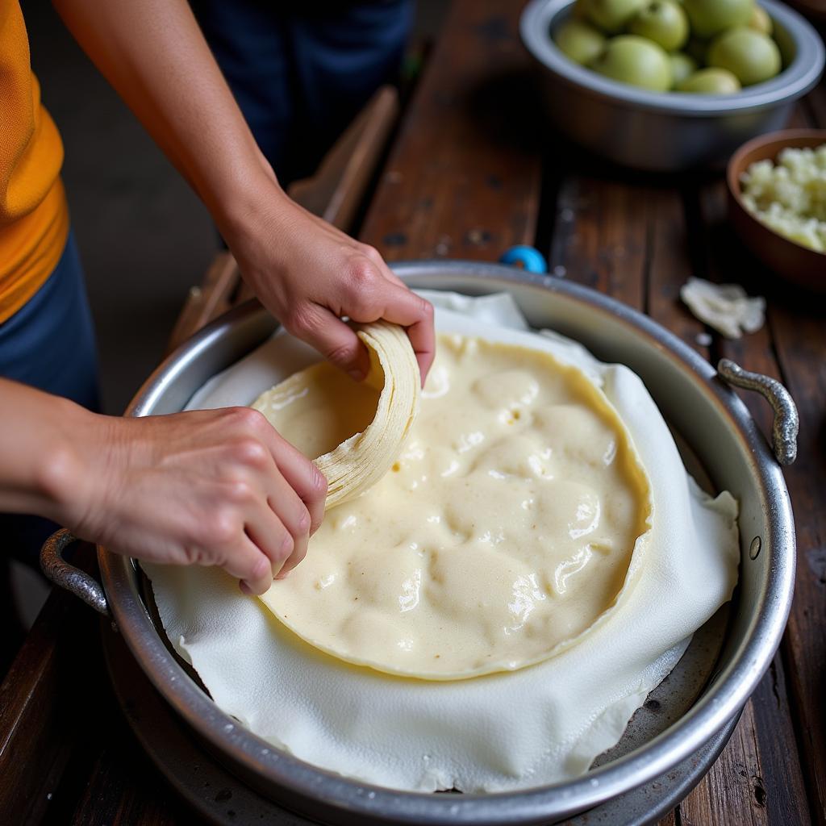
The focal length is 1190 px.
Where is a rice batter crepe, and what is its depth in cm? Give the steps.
Pixel: (463, 513)
Endpoints: (265, 602), (628, 440)
Size in pixels = sqrt((628 - 265)^2 + (602 - 440)^2) = 398 px
True size ≈ 21.5 cm
Depth = focal length * true size / size in pixels = 1190 * 21.5 / 398 = 64.3 cm
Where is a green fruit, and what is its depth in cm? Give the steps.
Pixel: (635, 63)
Endpoints: (602, 53), (671, 74)
Size in pixels = sqrt((671 - 602)^2 + (74 - 53)^2) = 72 px
True size ≈ 6.0 cm
Depth = focal length * true size / size in pixels = 1190 * 6.0 / 72 = 99.2 cm
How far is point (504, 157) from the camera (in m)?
1.079
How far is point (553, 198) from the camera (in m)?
1.059
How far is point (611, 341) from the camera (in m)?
0.768
